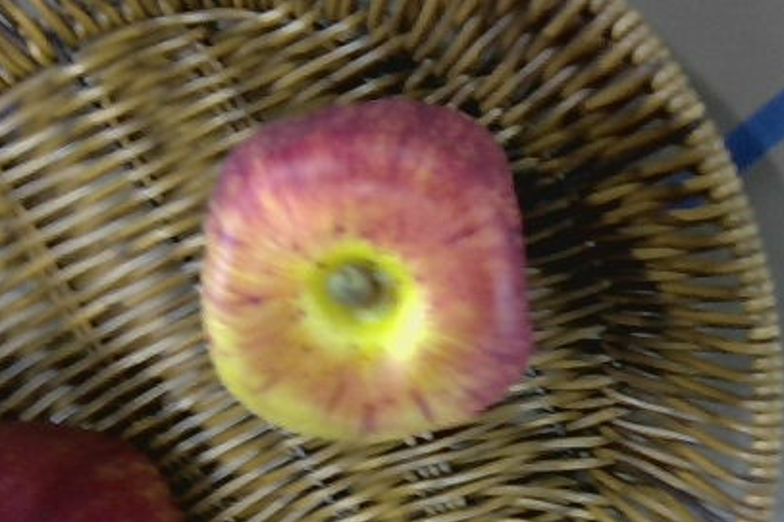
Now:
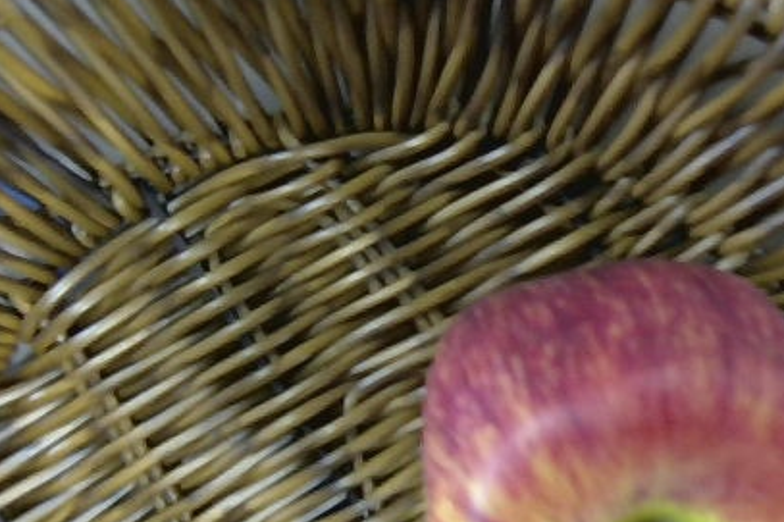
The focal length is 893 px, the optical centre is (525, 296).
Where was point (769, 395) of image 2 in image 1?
[428, 164]
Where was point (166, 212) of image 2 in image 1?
[71, 61]
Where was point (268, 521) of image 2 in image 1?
[140, 317]
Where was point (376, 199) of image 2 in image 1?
[234, 62]
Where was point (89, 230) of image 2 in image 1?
[10, 69]
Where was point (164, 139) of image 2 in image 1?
[69, 0]
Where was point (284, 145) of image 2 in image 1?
[163, 13]
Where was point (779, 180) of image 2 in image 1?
[533, 61]
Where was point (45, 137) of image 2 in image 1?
out of view
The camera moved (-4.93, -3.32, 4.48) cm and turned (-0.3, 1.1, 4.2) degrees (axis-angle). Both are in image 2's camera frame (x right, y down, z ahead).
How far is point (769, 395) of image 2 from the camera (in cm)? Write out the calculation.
In image 1: (428, 164)
Lens distortion: small
Corrected for the turn = (428, 164) rotated by (0.3, -1.1, -4.2) degrees = (401, 167)
Parallax in x = 401 - 769 = -368 px
Pixels from centre = 401 - 525 = -124 px
Depth = (focal length * move right - pixels from centre * move ahead) / parallax = (893 * (-4.93) - (-124) * 4.48) / (-368) = (-4402.49 - (-555.52)) / (-368) = -3846.97 / (-368) = 10.5 cm
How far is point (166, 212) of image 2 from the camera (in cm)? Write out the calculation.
In image 1: (71, 61)
Lens distortion: small
Corrected for the turn = (71, 61) rotated by (0.3, -1.1, -4.2) degrees = (32, 88)
Parallax in x = 32 - 166 = -134 px
Pixels from centre = 32 - 525 = -493 px
Depth = (focal length * move right - pixels from centre * move ahead) / parallax = (893 * (-4.93) - (-493) * 4.48) / (-134) = (-4402.49 - (-2208.64)) / (-134) = -2193.85 / (-134) = 16.4 cm
